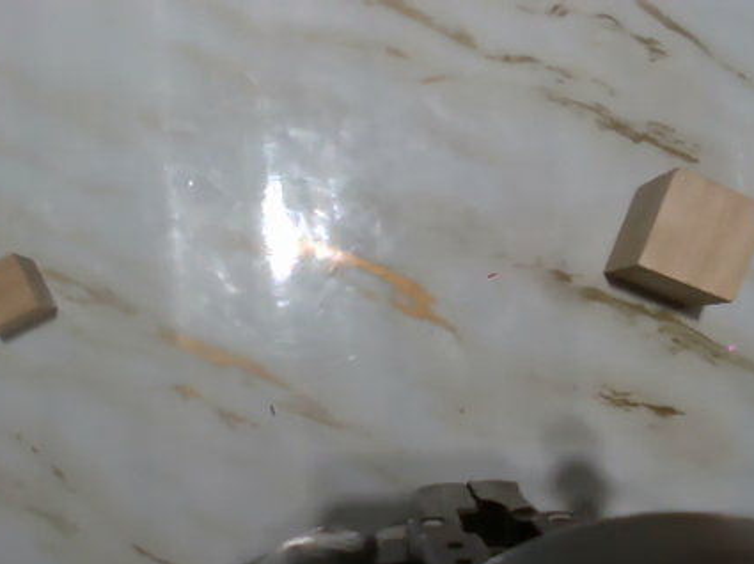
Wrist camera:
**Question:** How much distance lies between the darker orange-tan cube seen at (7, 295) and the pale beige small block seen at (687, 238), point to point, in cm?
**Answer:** Roughly 32.6 centimetres

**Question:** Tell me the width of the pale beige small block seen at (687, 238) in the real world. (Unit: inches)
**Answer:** Roughly 2.4 inches

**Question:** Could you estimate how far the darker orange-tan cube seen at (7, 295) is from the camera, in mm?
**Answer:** Roughly 391 millimetres

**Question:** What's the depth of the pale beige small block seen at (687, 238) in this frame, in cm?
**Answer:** Roughly 38.1 centimetres

